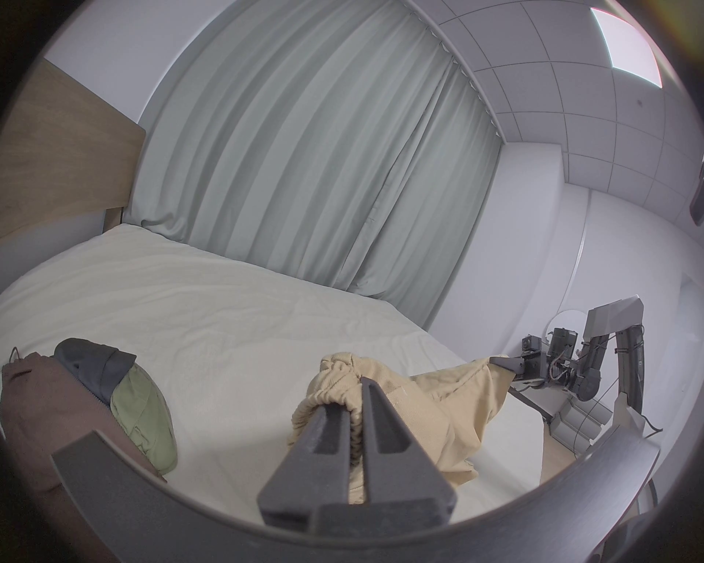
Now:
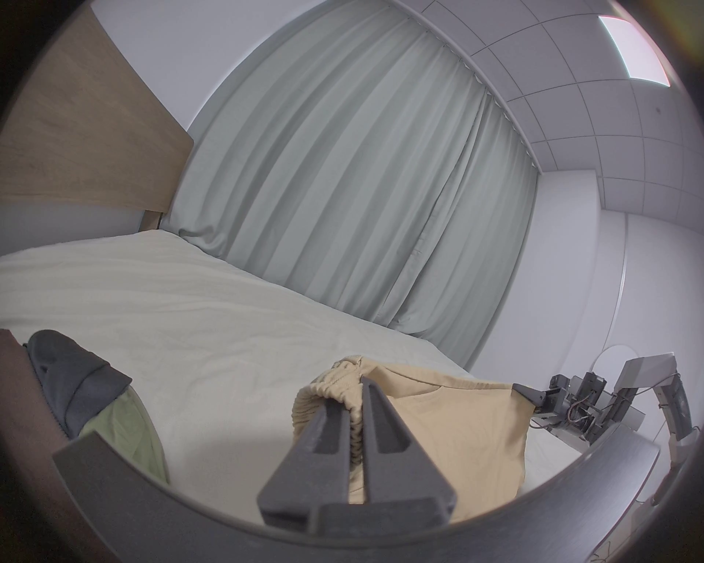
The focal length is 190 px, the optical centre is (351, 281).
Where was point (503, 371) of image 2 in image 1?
[461, 325]
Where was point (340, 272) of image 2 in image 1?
[298, 243]
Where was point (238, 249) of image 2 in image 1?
[199, 231]
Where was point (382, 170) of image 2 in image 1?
[335, 142]
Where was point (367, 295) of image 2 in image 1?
[326, 262]
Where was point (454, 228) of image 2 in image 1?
[408, 195]
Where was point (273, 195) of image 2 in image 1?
[227, 176]
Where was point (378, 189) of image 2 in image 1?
[331, 161]
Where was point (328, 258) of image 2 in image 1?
[285, 231]
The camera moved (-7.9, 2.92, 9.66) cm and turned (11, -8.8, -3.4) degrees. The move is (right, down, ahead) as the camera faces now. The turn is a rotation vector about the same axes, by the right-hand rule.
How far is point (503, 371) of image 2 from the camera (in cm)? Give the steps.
Same point in image 1: (461, 325)
Lens distortion: too large to triangulate
Depth by eye ≈ 146.5 cm
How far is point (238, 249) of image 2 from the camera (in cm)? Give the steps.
Same point in image 1: (199, 231)
Lens distortion: too large to triangulate
Depth by eye ≈ 89.5 cm
